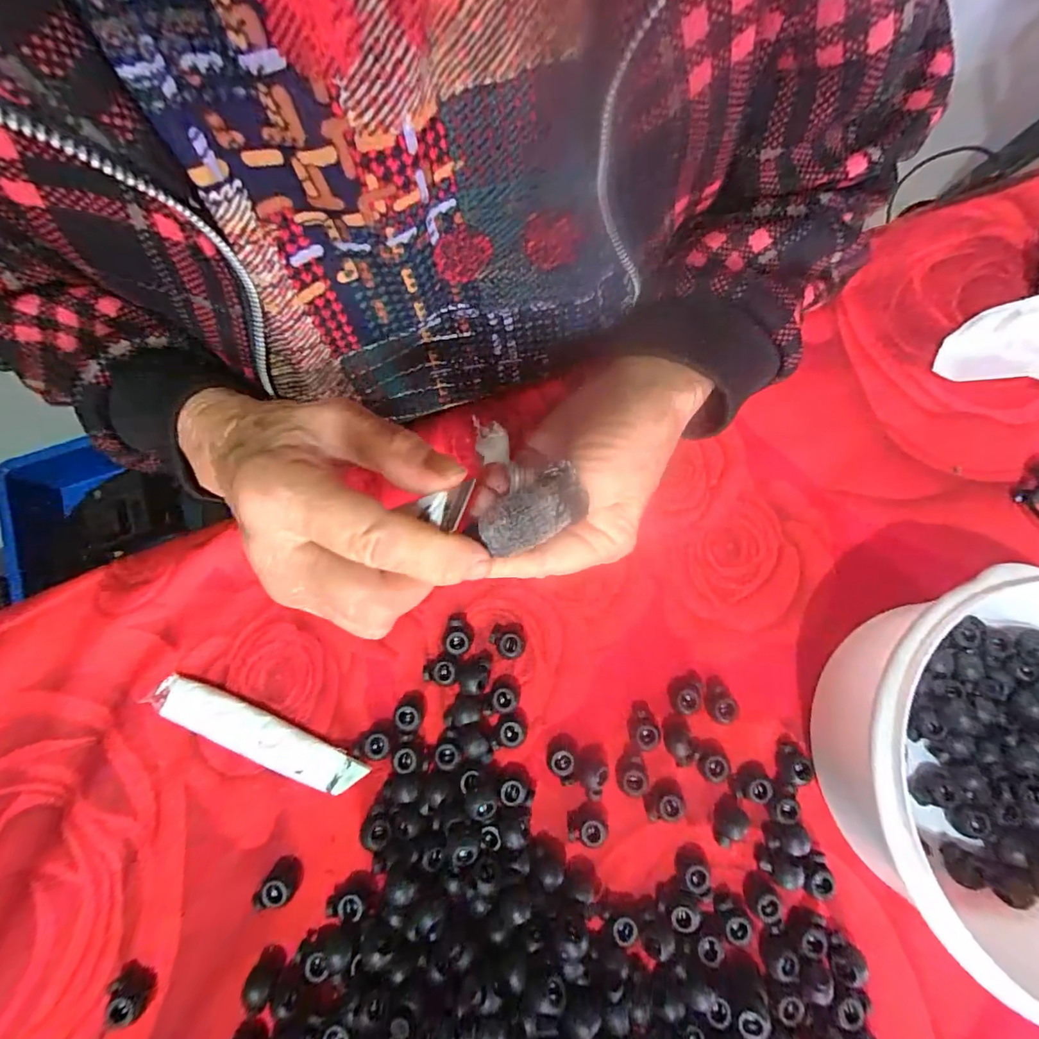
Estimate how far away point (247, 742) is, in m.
0.241
